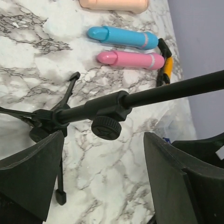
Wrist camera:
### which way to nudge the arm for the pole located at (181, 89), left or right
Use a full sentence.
The pole located at (181, 89) is positioned to the gripper's right.

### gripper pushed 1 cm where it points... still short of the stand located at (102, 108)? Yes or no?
yes

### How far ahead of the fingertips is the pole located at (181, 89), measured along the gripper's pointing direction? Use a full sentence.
In the gripper's forward direction, the gap from the tips to the pole located at (181, 89) measures 5 mm.

